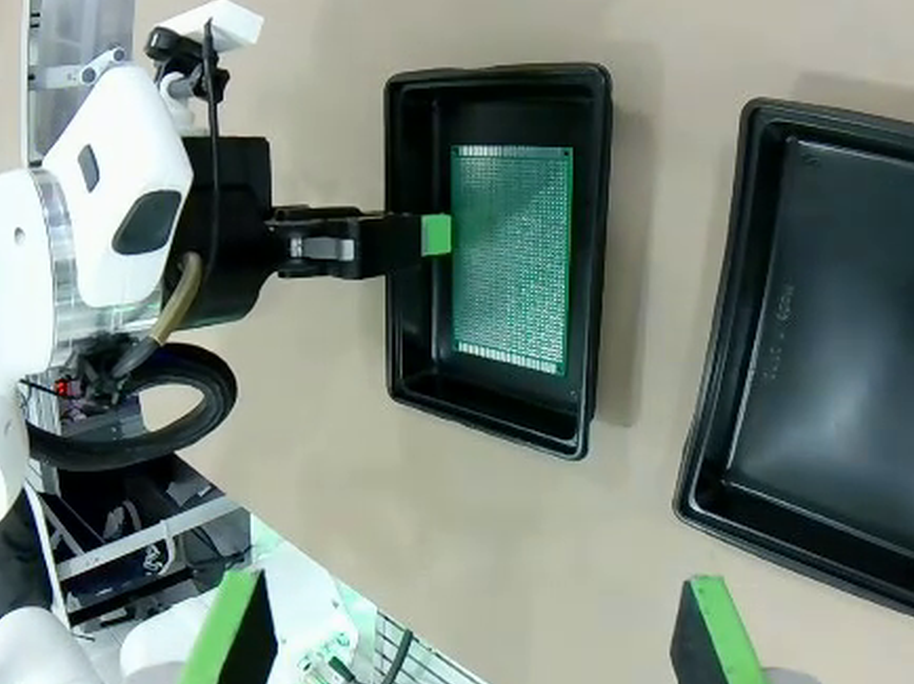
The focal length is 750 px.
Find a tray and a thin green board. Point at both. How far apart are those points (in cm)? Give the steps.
Tray: at (896, 268), depth: about 27.3 cm
Thin green board: at (508, 188), depth: about 39.3 cm
Gap across the image: about 16.4 cm
Depth gap = 39.3 - 27.3 = 12.0 cm
Distance = sqrt(gap across the image^2 + depth gap^2) = sqrt(16.4^2 + 12.0^2) = 20.3 cm
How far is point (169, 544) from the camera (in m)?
2.53
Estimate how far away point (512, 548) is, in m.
0.46
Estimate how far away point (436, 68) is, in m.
0.37
